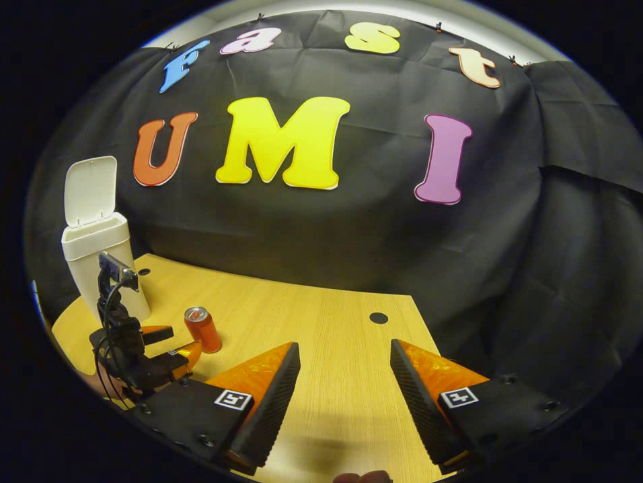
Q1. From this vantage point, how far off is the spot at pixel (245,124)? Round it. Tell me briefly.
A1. 50 centimetres or so.

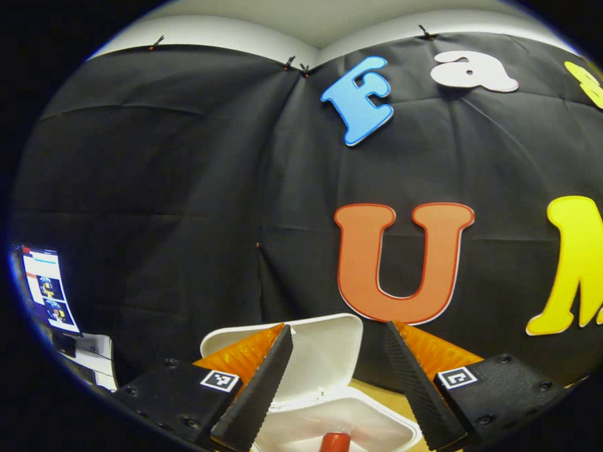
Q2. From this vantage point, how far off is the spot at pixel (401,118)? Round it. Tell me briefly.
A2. 43 centimetres or so.

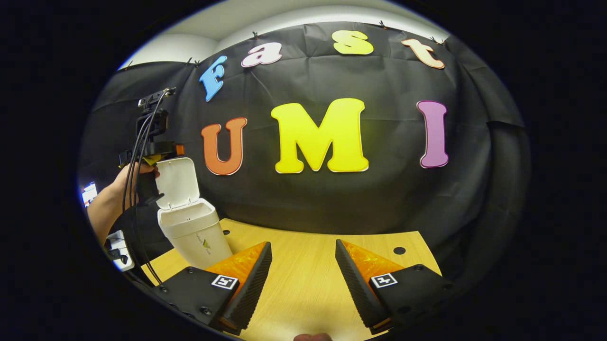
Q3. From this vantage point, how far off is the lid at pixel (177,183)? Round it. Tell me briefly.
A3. 43 centimetres or so.

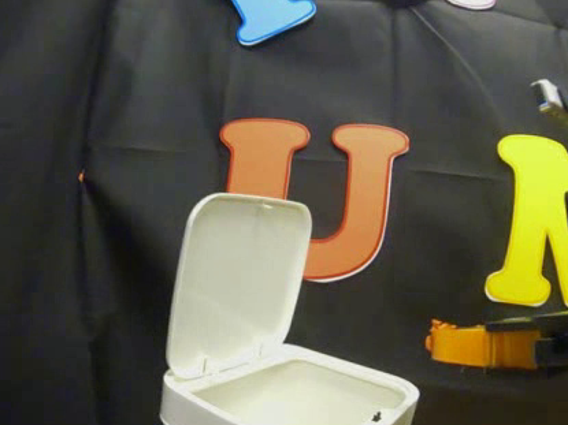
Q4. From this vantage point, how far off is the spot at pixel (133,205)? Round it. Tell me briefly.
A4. 75 centimetres or so.

